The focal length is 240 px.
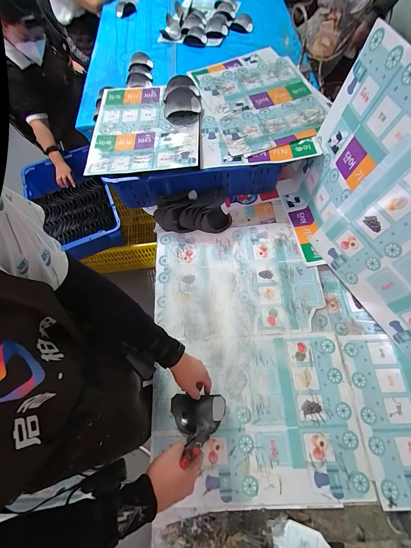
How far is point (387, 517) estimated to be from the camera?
1.822ft

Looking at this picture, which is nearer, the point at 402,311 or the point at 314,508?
the point at 314,508

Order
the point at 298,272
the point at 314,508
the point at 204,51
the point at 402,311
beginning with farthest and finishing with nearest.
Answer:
the point at 204,51 > the point at 298,272 > the point at 402,311 > the point at 314,508

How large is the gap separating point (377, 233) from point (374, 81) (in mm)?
377

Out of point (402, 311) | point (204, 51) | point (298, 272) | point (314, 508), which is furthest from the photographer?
point (204, 51)

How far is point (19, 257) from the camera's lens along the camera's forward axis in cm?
31.1

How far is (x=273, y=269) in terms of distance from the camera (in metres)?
0.82

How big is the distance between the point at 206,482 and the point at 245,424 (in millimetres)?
161

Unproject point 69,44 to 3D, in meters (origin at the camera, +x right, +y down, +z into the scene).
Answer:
(-1.043, -1.767, 1.873)

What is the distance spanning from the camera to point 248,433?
634mm

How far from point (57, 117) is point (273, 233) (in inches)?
52.76

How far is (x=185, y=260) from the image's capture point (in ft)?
2.80

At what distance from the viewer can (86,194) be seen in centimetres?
132.2

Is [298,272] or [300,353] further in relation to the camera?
[298,272]

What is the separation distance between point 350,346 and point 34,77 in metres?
1.84

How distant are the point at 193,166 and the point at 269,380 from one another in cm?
69.4

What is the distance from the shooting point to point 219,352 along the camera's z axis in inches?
28.35

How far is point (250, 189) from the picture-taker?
3.094 feet

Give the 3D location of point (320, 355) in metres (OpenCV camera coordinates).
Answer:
(0.331, 0.234, 0.699)

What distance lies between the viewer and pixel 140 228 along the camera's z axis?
1830 millimetres

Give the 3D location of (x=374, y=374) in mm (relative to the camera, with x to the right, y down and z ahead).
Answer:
(466, 279, 675)

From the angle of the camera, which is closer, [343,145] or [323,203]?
[343,145]

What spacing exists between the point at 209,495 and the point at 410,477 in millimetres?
478
